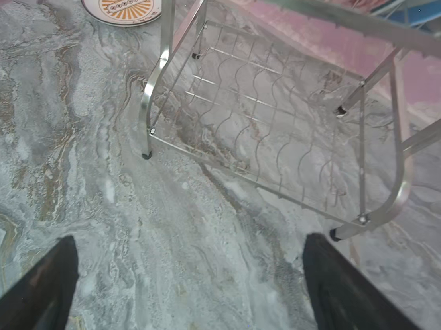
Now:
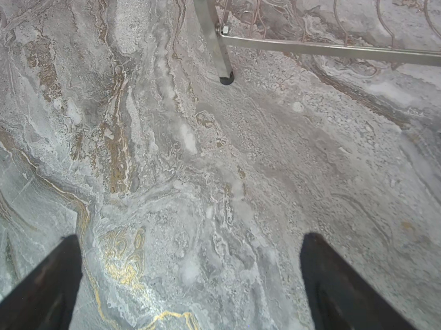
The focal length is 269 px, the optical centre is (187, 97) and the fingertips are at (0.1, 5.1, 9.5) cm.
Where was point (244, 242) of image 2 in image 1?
[130, 269]
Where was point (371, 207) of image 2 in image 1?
[210, 256]
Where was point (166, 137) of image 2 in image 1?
[94, 186]
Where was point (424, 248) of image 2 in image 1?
[230, 284]
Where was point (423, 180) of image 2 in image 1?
[239, 244]
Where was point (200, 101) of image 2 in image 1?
[124, 166]
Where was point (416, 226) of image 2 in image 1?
[229, 271]
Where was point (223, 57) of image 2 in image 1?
[147, 140]
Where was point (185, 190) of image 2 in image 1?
[98, 228]
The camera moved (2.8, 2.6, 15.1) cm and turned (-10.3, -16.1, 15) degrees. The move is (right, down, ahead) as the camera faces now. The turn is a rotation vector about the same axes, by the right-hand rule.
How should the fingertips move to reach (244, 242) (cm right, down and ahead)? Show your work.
Match in image 1: (130, 269)
Lens distortion: small, but non-square pixels can throw off triangulation
Estimated depth ≈ 23.6 cm
Right of the camera ≈ 5.0 cm
Down from the camera ≈ 11.9 cm
Offset = (right, down, depth) - fingertips = (5.0, 11.9, 23.6) - (0.1, 5.1, 9.5) = (4.9, 6.8, 14.1) cm
Is that point where the fingertips would close? no
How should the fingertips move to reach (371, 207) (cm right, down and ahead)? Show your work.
Match in image 1: (210, 256)
Lens distortion: small, but non-square pixels can throw off triangulation
Estimated depth ≈ 22.1 cm
Right of the camera ≈ 15.2 cm
Down from the camera ≈ 8.4 cm
Offset = (right, down, depth) - fingertips = (15.2, 8.4, 22.1) - (0.1, 5.1, 9.5) = (15.1, 3.3, 12.6) cm
Is that point where the fingertips would close? no
